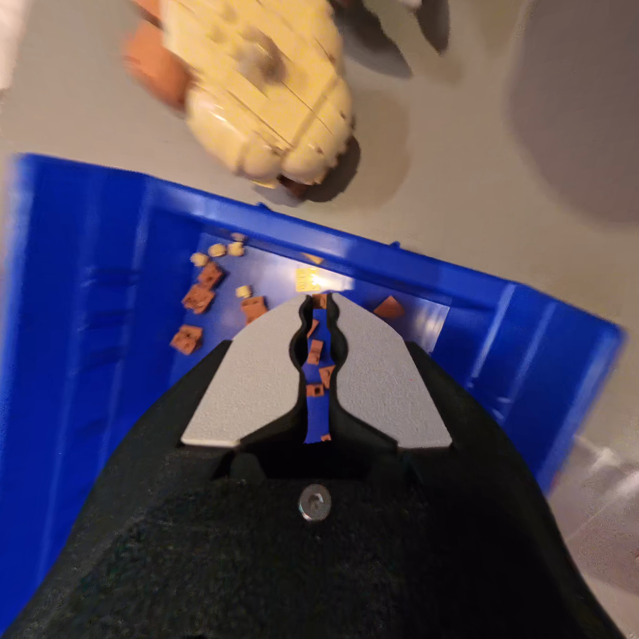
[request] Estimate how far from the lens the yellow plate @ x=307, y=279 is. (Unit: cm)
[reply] The camera is 19.0 cm from the yellow plate @ x=307, y=279.
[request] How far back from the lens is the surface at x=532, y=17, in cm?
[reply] It's roughly 15.9 cm from the lens.
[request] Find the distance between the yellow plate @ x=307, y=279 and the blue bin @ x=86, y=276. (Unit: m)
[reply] Close to 0.120 m.
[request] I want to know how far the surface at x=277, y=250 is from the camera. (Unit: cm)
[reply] Somewhere near 17.4 cm.
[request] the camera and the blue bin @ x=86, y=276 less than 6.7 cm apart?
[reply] no
